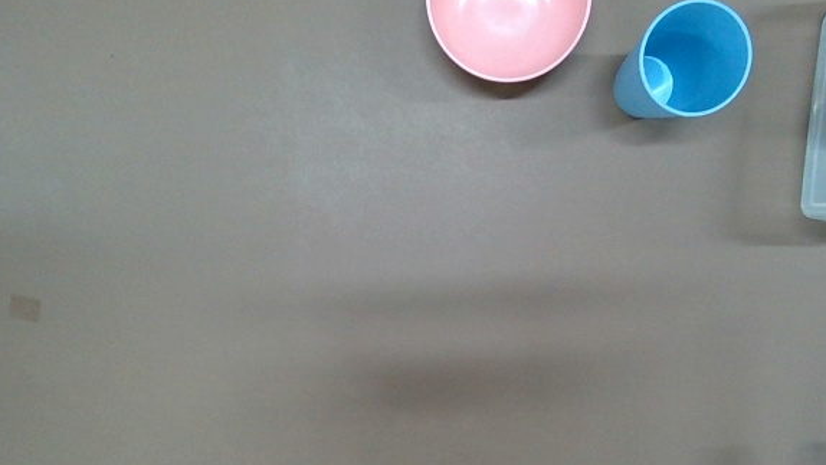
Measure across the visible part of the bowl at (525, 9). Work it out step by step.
True size ≈ 13.4 cm
Opposite edges: (428, 9), (589, 9)
Size in pixels = 589 - 428 = 161 px
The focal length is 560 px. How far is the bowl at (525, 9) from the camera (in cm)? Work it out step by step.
Depth = focal length × true size / size in pixels = 560 × 13.4 / 161 = 46.6 cm
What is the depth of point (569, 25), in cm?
47.1
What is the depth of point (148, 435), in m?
0.568
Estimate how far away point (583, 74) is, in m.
0.510
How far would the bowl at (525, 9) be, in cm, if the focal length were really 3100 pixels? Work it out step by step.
Depth = focal length × true size / size in pixels = 3100 × 13.4 / 161 = 258.0 cm
